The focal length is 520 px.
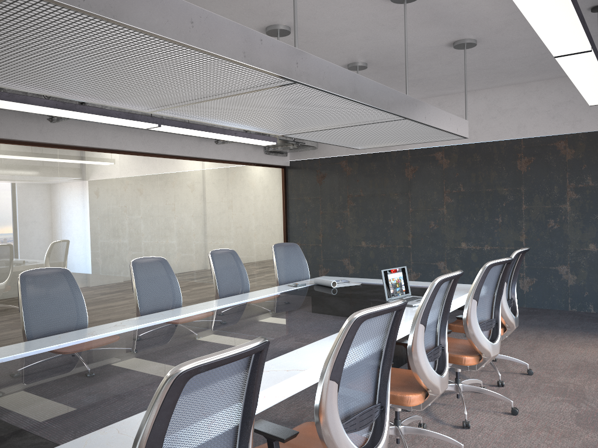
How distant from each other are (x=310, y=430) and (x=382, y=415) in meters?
0.45

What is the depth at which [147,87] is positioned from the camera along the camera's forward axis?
3.16 m

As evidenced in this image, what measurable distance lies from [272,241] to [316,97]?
6501 millimetres

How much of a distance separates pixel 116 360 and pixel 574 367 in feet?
13.7

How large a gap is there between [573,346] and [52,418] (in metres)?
5.30

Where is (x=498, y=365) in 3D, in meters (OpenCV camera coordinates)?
(1.92, 1.36, 4.98)

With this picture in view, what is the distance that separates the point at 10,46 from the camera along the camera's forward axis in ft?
7.66

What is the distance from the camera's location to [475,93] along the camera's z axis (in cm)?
810

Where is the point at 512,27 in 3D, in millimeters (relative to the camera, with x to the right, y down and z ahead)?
(2176, -2003, 5279)

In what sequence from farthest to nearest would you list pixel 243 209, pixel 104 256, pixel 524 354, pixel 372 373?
pixel 243 209, pixel 104 256, pixel 524 354, pixel 372 373

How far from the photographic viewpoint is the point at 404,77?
718 cm

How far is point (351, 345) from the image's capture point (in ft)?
6.86

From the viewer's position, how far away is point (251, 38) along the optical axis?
2688 mm

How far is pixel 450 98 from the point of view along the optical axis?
8.33 m

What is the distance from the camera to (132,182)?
24.0 ft

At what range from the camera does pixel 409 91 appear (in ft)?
26.3

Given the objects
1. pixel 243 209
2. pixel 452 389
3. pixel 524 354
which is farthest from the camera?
pixel 243 209

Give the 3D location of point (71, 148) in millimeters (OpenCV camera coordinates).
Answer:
(-2862, -952, 6516)

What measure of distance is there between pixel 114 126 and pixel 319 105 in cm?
406

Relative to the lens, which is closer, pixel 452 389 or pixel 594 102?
pixel 452 389

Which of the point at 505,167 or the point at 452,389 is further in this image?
the point at 505,167

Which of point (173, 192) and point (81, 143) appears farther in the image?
point (173, 192)

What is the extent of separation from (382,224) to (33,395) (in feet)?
24.0
